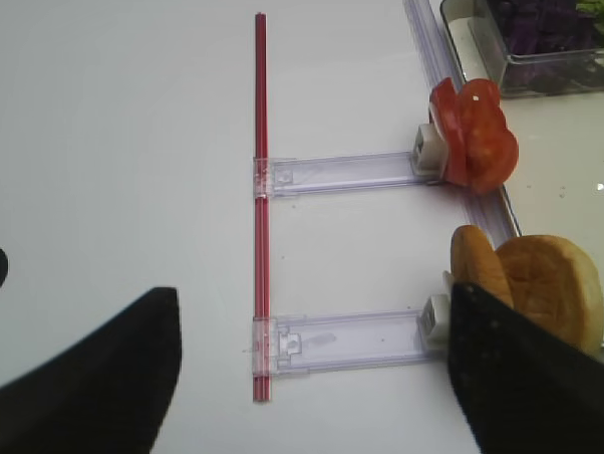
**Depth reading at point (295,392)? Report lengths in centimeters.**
32.2

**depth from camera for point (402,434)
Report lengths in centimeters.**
30.5

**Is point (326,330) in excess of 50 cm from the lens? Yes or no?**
No

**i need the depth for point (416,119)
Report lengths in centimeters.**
43.5

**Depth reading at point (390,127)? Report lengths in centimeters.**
43.2

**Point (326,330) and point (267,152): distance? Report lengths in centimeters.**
16.8

